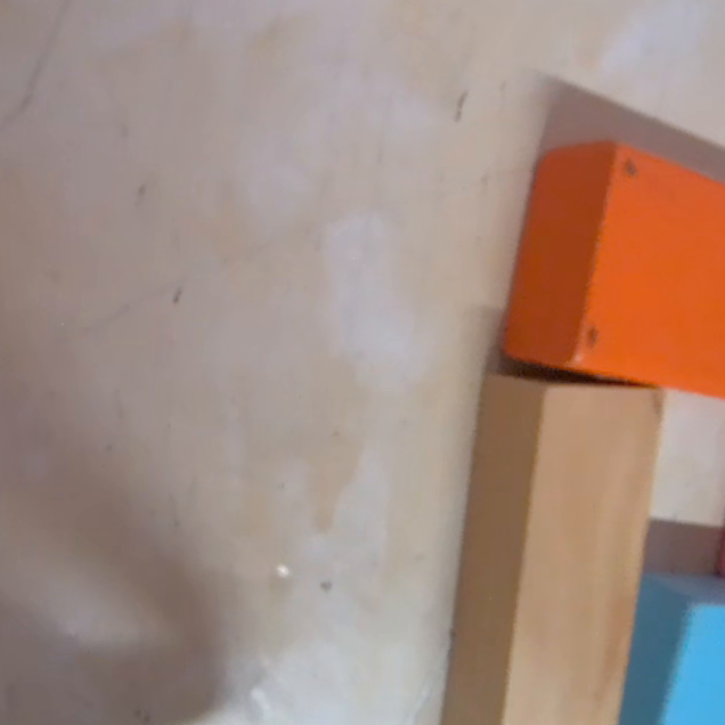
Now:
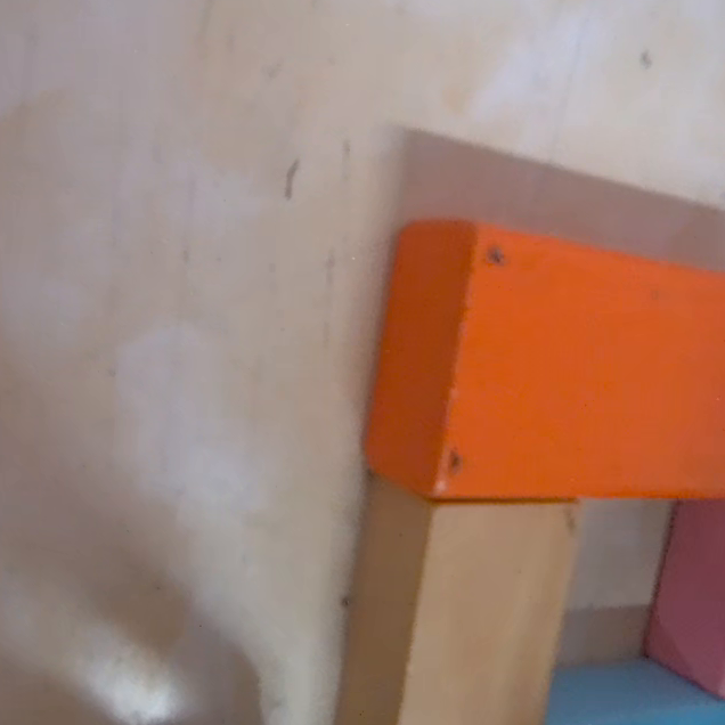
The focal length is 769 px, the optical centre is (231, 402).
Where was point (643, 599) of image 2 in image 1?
[717, 521]
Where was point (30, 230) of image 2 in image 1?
[271, 122]
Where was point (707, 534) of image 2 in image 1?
out of view
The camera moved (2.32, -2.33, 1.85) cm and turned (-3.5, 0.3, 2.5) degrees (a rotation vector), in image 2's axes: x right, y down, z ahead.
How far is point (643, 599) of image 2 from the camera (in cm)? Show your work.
Match in image 1: (717, 521)
Lens distortion: small, but non-square pixels can throw off triangulation
Estimated depth ≈ 12.9 cm
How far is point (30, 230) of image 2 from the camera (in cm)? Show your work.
Match in image 1: (271, 122)
Lens distortion: small, but non-square pixels can throw off triangulation
Estimated depth ≈ 7.8 cm
